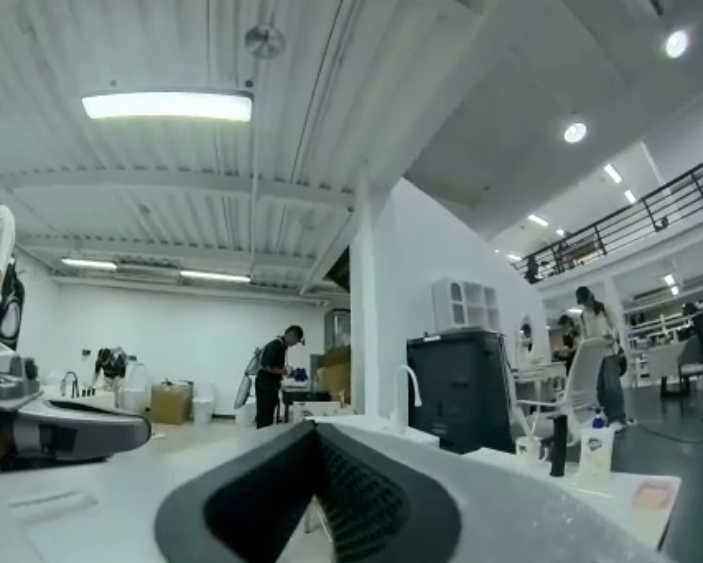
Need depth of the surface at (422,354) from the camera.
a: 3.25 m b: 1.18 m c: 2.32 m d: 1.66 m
d
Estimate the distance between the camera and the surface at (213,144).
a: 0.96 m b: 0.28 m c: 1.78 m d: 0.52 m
c
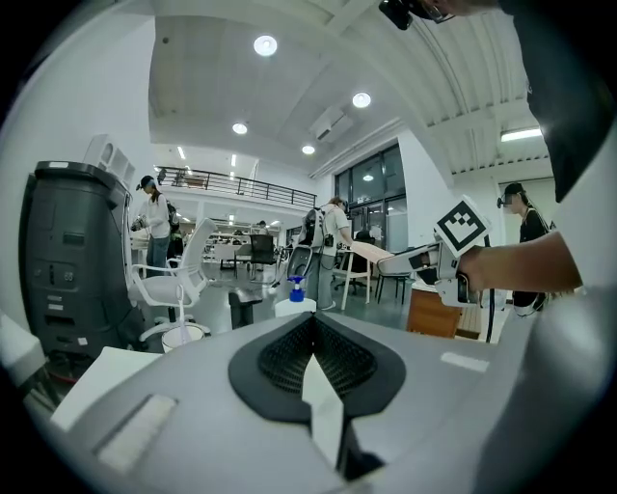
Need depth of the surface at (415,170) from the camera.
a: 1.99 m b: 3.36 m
b
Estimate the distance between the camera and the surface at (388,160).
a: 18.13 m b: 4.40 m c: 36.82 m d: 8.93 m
b
